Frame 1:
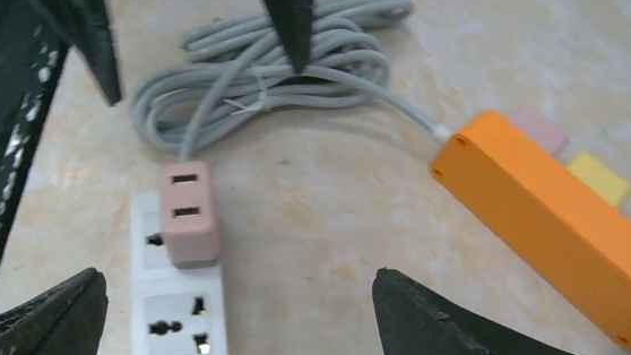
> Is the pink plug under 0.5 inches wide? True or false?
False
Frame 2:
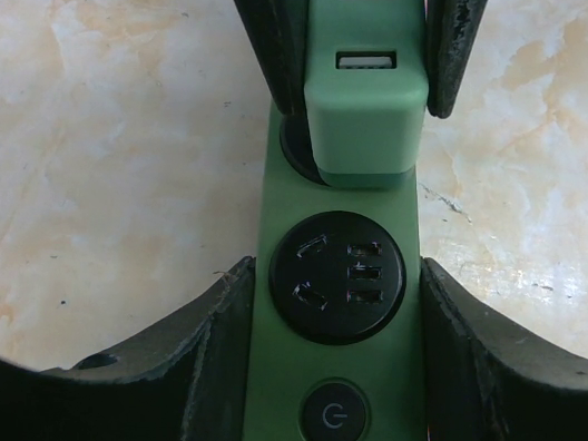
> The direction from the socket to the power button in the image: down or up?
Down
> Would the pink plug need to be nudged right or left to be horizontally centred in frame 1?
Right
